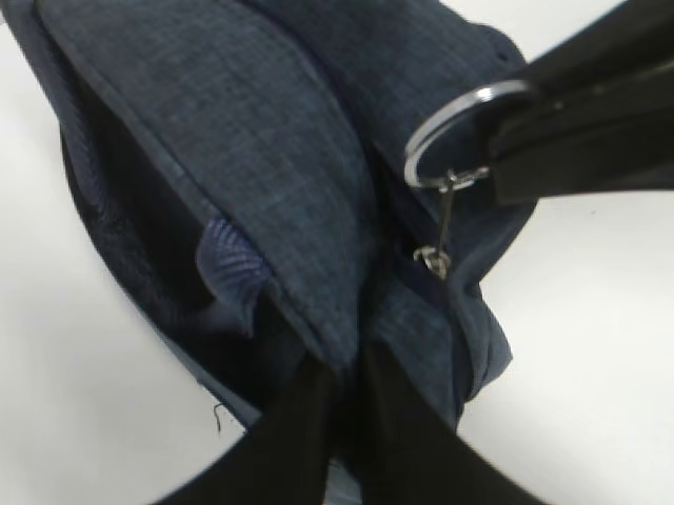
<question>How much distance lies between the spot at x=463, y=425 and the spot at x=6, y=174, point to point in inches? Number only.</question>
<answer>13.2</answer>
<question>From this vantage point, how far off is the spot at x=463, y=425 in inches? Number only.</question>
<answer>11.4</answer>
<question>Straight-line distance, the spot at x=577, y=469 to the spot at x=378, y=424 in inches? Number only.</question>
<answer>9.9</answer>
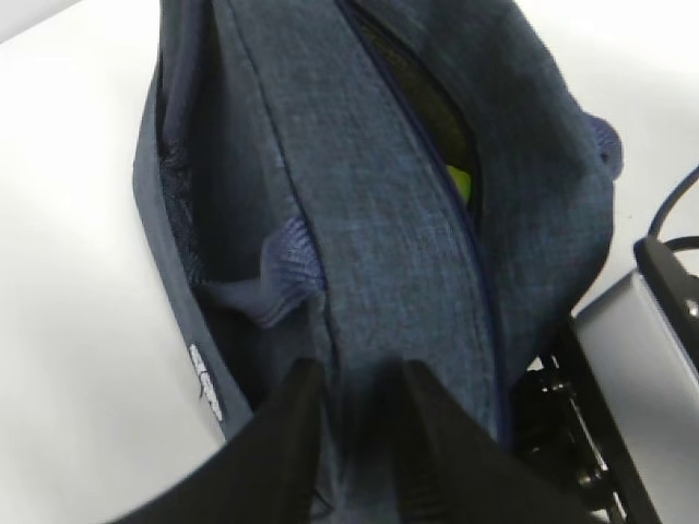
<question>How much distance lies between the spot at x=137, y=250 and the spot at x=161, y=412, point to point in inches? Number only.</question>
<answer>4.2</answer>
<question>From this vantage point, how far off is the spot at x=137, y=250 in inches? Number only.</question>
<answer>13.6</answer>
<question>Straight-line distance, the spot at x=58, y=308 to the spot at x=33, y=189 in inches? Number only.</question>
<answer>3.8</answer>
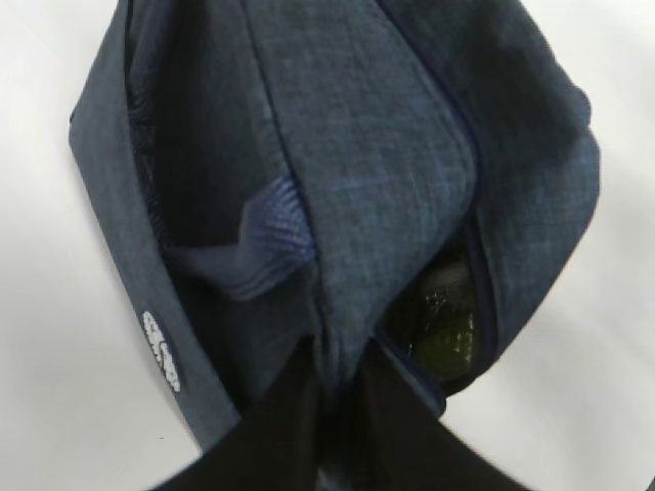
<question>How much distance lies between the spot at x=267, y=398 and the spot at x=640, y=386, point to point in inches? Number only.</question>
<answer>12.9</answer>
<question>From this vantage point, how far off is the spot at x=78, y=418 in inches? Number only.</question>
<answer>10.4</answer>
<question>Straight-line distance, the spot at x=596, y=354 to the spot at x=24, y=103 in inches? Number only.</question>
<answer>16.4</answer>
